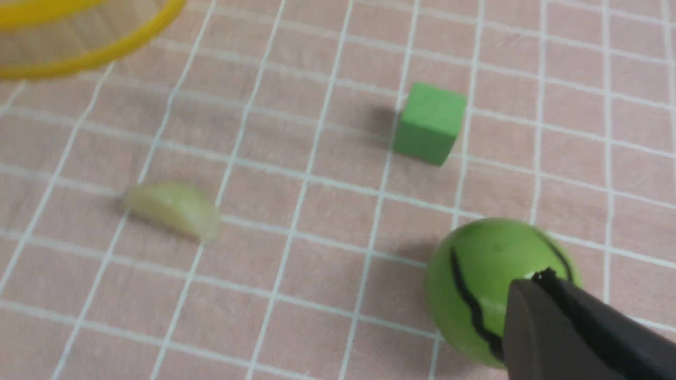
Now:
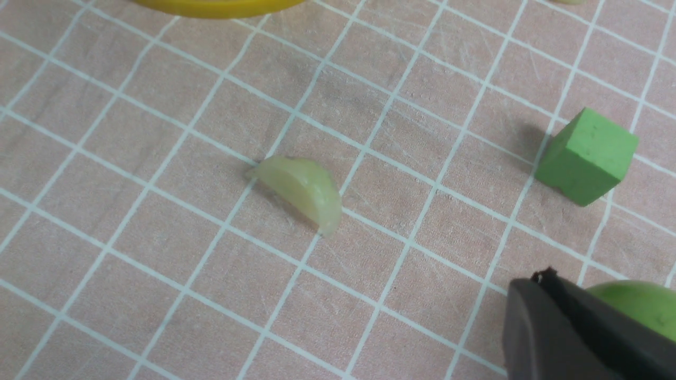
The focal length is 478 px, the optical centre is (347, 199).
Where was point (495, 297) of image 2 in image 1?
[380, 263]
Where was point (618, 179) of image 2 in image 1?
[454, 136]
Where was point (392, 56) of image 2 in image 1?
[239, 74]
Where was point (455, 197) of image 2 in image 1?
[326, 184]
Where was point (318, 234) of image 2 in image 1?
[201, 245]
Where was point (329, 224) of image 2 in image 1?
[209, 234]
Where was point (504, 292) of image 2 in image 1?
[387, 257]
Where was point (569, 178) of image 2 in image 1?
[416, 142]
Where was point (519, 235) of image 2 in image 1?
[392, 203]
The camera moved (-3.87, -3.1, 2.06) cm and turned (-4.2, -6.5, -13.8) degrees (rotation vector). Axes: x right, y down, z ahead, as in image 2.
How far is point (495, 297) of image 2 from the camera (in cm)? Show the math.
Same point in image 1: (380, 263)
Lens distortion: small
Corrected for the turn = (380, 263) rotated by (4.2, 6.5, 13.8) degrees = (422, 241)
Parallax in x = 422 − 495 = -73 px
Pixels from centre = 422 − 347 = 75 px
Depth = (focal length × move right − pixels from centre × move ahead) ÷ parallax = (478 × (-3.87) − 75 × 2.06) ÷ (-73) = (-1849.86 − 154.5) ÷ (-73) = -2004.36 ÷ (-73) = 27.5 cm
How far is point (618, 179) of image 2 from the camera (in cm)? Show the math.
Same point in image 1: (454, 136)
Lens distortion: small
Corrected for the turn = (454, 136) rotated by (4.2, 6.5, 13.8) degrees = (531, 133)
Parallax in x = 531 − 618 = -87 px
Pixels from centre = 531 − 347 = 184 px
Depth = (focal length × move right − pixels from centre × move ahead) ÷ parallax = (478 × (-3.87) − 184 × 2.06) ÷ (-87) = (-1849.86 − 379.04) ÷ (-87) = -2228.9 ÷ (-87) = 25.6 cm
